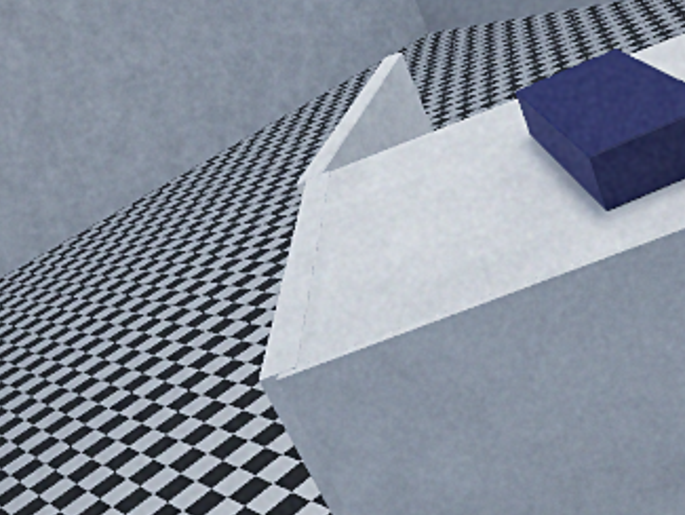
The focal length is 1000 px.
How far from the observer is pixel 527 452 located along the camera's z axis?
33.9 cm

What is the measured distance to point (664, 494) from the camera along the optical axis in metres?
0.34

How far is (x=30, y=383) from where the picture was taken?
2.08 meters

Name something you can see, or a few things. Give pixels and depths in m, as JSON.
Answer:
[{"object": "box", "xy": [627, 127], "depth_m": 0.344}]

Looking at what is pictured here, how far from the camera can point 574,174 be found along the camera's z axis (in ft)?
1.24
